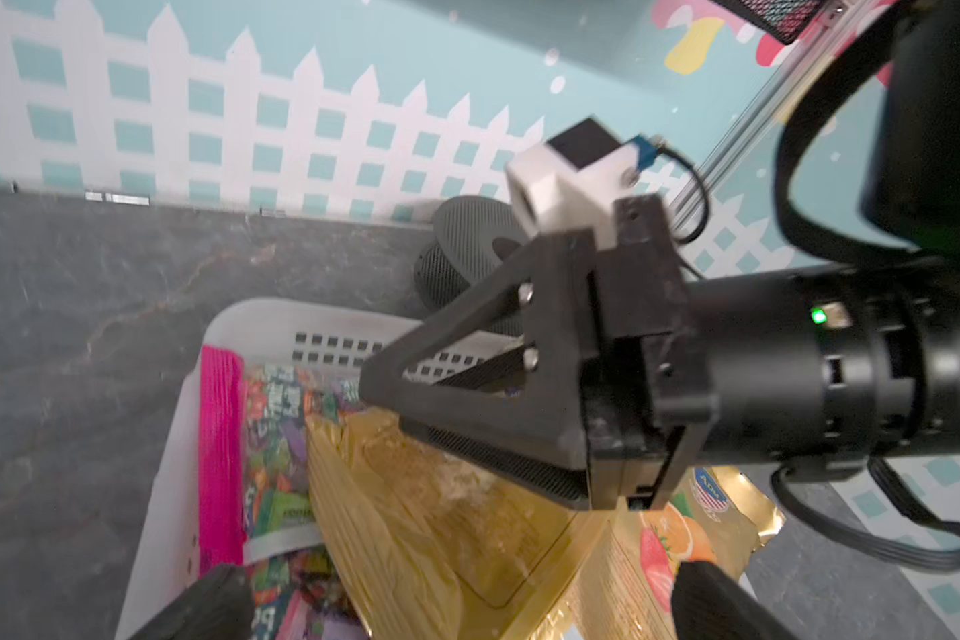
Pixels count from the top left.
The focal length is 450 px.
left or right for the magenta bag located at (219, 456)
left

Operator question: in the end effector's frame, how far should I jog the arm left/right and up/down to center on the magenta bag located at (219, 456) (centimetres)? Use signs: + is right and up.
(-11.2, -5.6)

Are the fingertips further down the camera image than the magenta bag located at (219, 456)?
yes

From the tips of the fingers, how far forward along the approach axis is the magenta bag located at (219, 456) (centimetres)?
10.4

